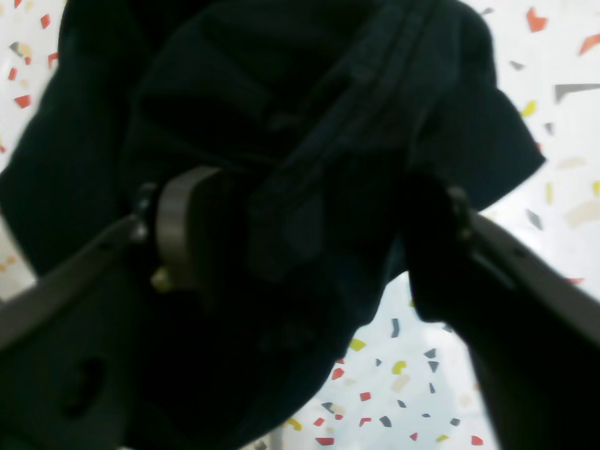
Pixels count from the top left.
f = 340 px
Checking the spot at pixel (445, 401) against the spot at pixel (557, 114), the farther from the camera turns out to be the spot at pixel (445, 401).
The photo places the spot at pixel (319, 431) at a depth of 26 cm.
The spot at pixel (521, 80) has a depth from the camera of 17 cm.
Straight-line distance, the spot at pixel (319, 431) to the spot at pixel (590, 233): 23 cm.
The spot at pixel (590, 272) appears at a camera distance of 19 cm.
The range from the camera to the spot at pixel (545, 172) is 18 cm.
